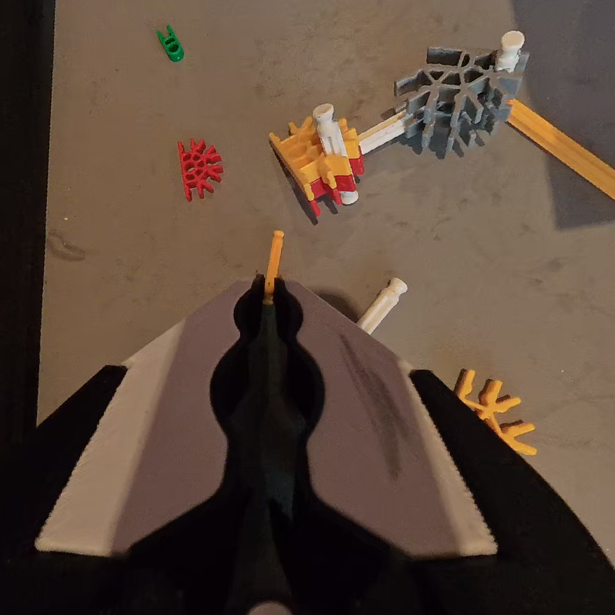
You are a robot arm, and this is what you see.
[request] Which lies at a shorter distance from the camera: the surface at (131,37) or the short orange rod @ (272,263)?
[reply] the short orange rod @ (272,263)
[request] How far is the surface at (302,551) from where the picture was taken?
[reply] about 133 mm
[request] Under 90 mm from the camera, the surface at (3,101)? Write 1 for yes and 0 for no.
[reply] 0
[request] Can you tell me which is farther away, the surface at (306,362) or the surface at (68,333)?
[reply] the surface at (68,333)
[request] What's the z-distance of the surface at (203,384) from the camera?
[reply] about 90 mm
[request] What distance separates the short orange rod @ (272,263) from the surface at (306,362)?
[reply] about 61 mm
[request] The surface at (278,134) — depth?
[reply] about 173 mm
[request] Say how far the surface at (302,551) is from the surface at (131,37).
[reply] about 201 mm
